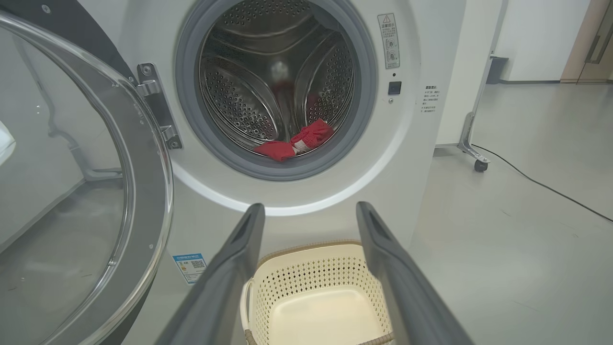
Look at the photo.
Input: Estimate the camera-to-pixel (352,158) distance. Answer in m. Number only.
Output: 0.449
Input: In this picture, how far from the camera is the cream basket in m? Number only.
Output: 0.535
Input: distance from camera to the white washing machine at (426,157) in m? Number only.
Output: 0.446
